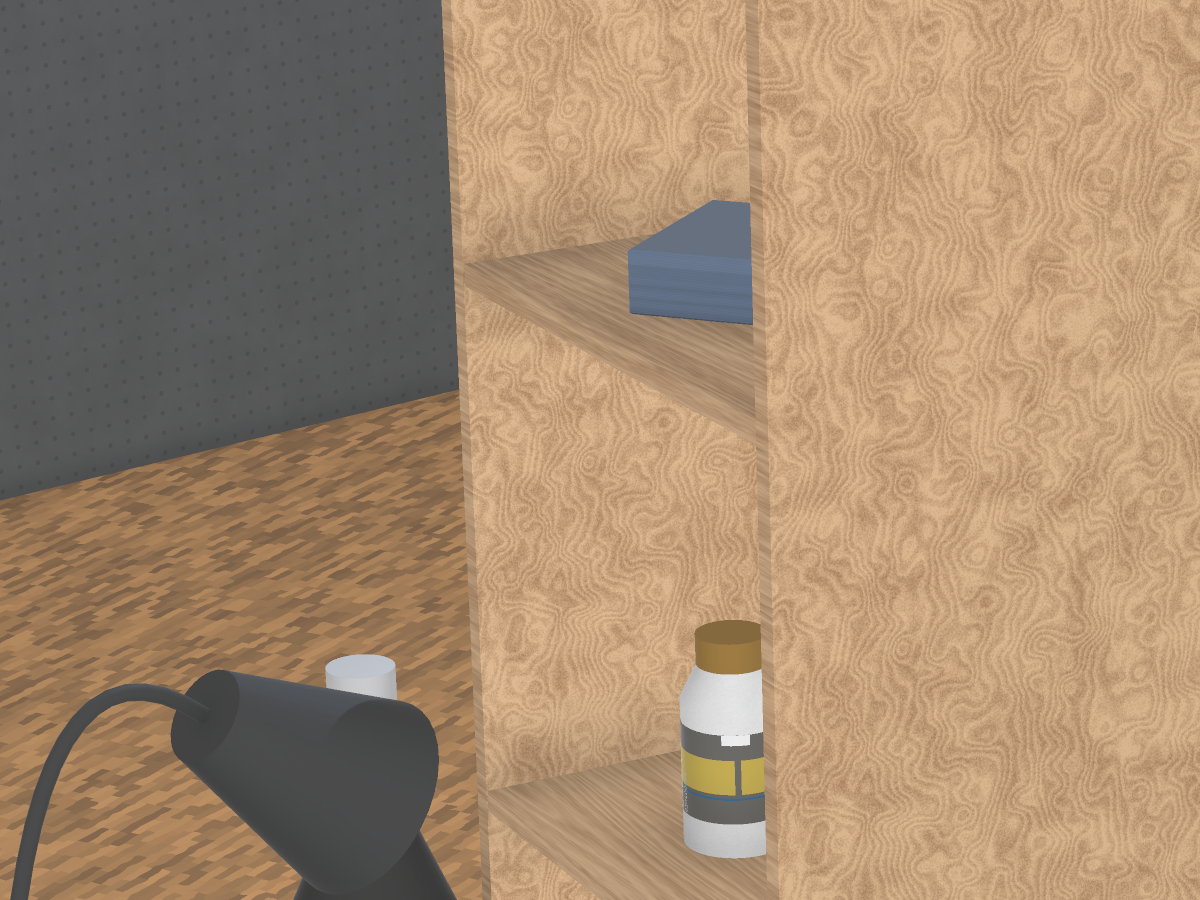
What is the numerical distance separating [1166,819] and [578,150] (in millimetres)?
372

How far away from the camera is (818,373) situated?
158.6 cm

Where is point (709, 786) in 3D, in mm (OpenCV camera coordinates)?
(45, 138, 1798)

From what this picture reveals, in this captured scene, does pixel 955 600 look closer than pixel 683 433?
Yes

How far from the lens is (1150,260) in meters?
1.64

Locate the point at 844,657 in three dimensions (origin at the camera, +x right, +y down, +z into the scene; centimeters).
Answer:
(9.1, 7.7, 162.2)

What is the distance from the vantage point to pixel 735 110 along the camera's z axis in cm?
185.2

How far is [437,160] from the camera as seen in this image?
541.7cm

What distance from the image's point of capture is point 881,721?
163.7cm

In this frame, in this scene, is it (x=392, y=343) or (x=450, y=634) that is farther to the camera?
(x=392, y=343)

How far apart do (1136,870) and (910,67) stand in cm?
34.6

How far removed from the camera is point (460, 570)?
484.8 centimetres

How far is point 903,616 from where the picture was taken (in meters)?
1.63

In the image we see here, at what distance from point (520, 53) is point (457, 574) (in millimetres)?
3052

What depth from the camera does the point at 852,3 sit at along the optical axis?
155.2 cm

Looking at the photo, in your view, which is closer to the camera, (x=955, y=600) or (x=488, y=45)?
(x=955, y=600)

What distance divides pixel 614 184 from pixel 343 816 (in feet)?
0.96
